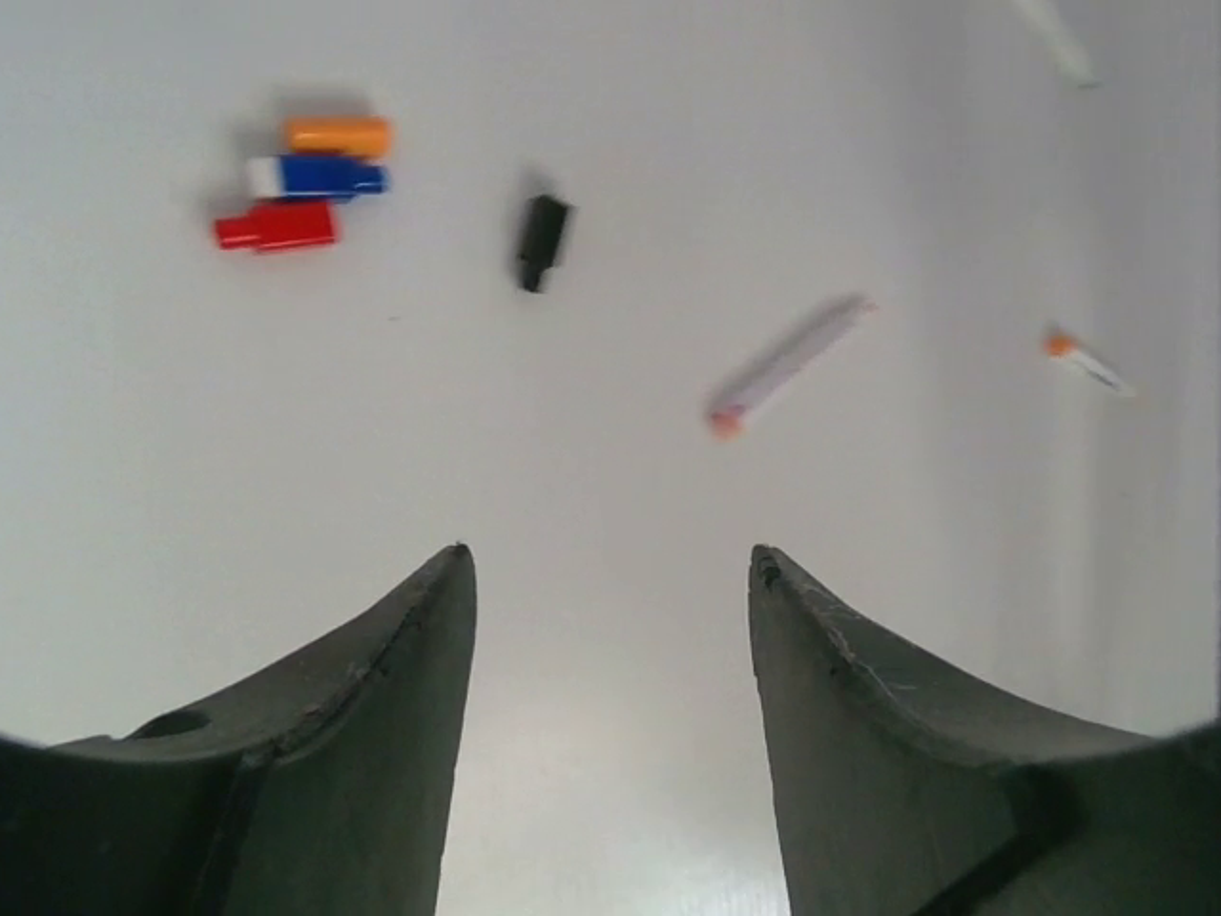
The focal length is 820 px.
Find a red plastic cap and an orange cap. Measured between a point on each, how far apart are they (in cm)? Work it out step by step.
Red plastic cap: at (281, 228), depth: about 24.2 cm
Orange cap: at (355, 138), depth: about 25.4 cm
Gap across the image: about 3.6 cm
Depth gap = 25.4 - 24.2 = 1.2 cm
Total distance = sqrt(gap across the image^2 + depth gap^2) = sqrt(3.6^2 + 1.2^2) = 3.8 cm
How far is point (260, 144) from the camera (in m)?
0.245
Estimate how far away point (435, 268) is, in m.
0.278
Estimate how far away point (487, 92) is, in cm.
28.4
